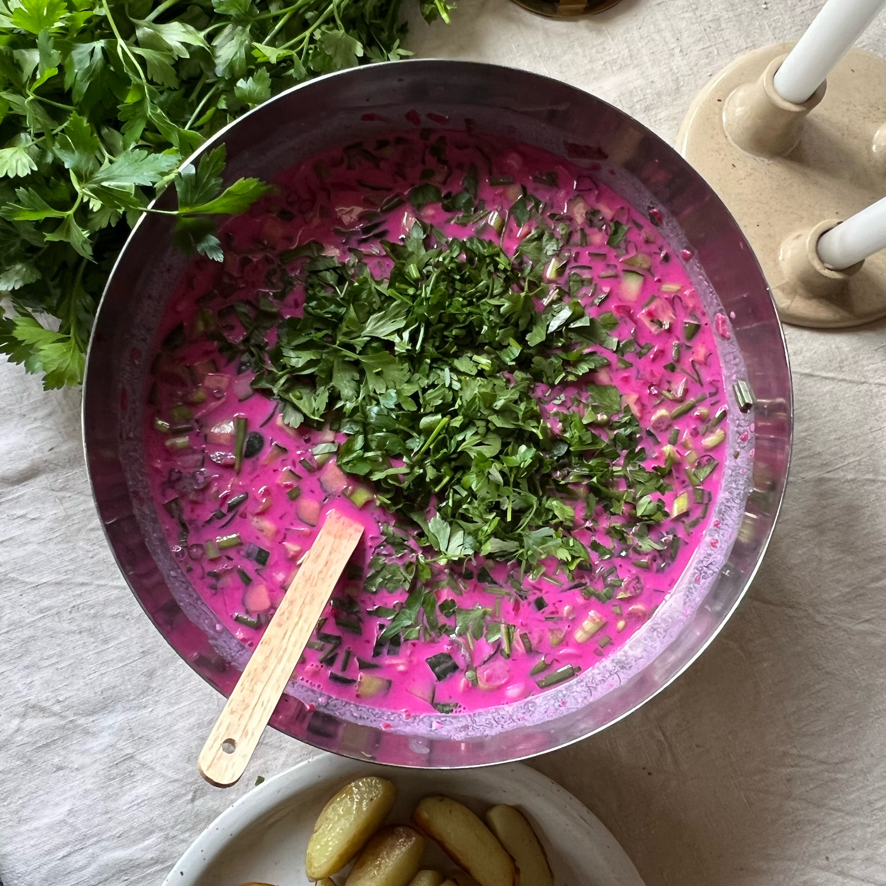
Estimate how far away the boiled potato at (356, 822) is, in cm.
42.0
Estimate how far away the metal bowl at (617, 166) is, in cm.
42.3
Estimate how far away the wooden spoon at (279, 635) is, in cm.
38.9
